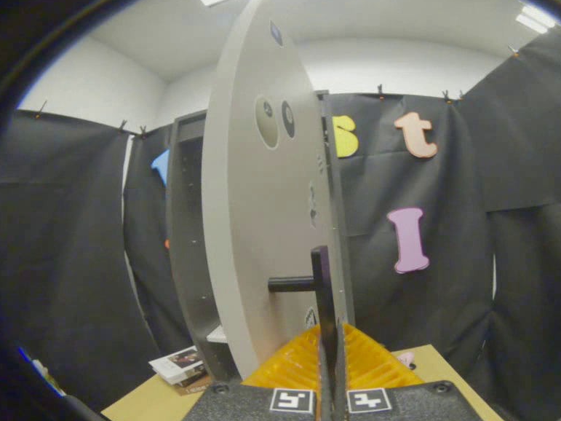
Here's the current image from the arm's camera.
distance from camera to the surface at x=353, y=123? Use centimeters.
about 98.2 centimeters
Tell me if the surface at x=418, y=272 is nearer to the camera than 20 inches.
no
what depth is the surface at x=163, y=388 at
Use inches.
about 21.9 inches
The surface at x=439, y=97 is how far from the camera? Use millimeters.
about 927 millimeters
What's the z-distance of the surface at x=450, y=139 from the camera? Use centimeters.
about 86.2 centimeters
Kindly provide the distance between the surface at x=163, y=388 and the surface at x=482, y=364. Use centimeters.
about 146.4 centimeters
